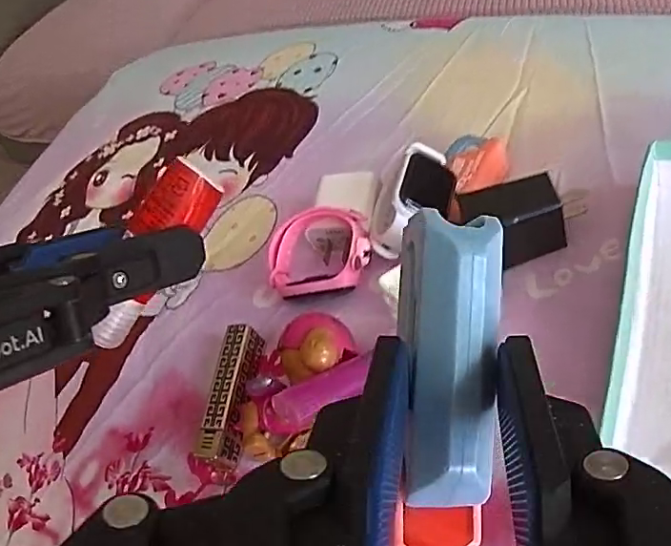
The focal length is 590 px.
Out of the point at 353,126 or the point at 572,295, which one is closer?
the point at 572,295

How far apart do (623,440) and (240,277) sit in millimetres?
253

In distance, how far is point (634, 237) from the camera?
24.5 centimetres

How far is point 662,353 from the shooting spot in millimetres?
234

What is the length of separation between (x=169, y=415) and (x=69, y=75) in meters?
0.874

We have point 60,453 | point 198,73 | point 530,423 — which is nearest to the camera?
point 530,423

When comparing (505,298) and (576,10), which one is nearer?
(505,298)

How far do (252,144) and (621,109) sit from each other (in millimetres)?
284

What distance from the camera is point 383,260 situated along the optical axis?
1.122 ft

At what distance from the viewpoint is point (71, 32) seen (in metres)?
1.019

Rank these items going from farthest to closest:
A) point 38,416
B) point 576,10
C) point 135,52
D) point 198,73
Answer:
point 135,52 > point 198,73 > point 576,10 > point 38,416

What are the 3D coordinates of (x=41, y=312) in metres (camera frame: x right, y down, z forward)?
(-0.069, 0.011, 0.125)

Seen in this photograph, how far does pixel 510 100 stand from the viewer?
1.251 feet

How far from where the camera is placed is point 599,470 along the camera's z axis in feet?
0.233

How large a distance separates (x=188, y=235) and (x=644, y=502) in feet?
0.551

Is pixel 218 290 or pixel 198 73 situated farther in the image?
pixel 198 73

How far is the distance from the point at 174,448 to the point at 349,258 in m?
0.148

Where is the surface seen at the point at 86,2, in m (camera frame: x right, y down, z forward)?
(-0.587, -0.573, 1.135)

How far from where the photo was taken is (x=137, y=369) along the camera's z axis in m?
0.365

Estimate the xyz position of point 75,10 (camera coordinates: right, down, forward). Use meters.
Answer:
(-0.608, -0.553, 1.129)

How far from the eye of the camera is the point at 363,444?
0.276ft

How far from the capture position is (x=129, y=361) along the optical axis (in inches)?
14.70

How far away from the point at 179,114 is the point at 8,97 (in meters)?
0.884
